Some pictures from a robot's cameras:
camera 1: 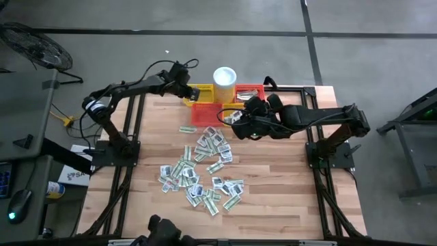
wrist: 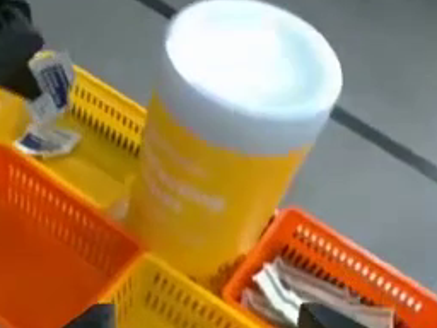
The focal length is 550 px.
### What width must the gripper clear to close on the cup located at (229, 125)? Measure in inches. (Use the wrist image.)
about 3.8 inches

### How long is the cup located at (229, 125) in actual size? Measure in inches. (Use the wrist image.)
about 7.2 inches

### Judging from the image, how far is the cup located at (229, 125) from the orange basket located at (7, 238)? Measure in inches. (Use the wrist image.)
about 9.5 inches

